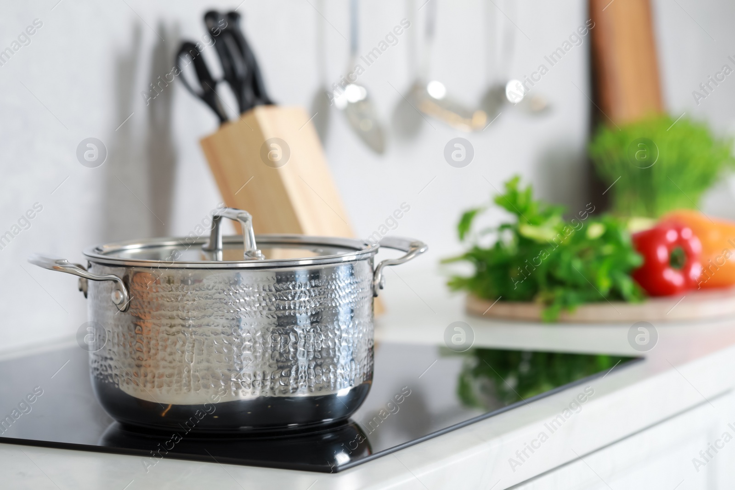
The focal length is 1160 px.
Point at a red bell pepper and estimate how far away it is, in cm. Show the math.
Position in the image: (668, 259)
Edge pixels: (665, 295), (670, 222)
Size in pixels = sqrt((670 - 665)^2 + (295 - 222)^2) = 73 px
Physical size: about 8.0 cm
Distance = focal length * physical size / size in pixels = 1160 * 8.0 / 73 = 127.1 cm
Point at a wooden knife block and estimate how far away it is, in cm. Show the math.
Position in the image: (278, 175)
Edge pixels: (229, 123), (382, 310)
Size in pixels = sqrt((382 - 229)^2 + (310 - 123)^2) = 242 px
Physical size: about 23.6 cm
Distance = focal length * physical size / size in pixels = 1160 * 23.6 / 242 = 113.1 cm
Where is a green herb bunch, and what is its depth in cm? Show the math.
Position in the image: (547, 256)
Edge pixels: (444, 260), (637, 266)
Size in pixels = sqrt((637 - 444)^2 + (266 - 260)^2) = 193 px
Physical size: about 20.5 cm
Distance = focal length * physical size / size in pixels = 1160 * 20.5 / 193 = 123.2 cm
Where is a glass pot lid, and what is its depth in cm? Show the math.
Position in the image: (232, 250)
Edge pixels: (84, 252), (378, 245)
Size in pixels = sqrt((378 - 84)^2 + (252 - 245)^2) = 294 px
Physical size: about 20.7 cm
Distance = focal length * physical size / size in pixels = 1160 * 20.7 / 294 = 81.7 cm
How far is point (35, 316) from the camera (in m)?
1.05
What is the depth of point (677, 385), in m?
0.92
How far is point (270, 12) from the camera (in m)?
1.29
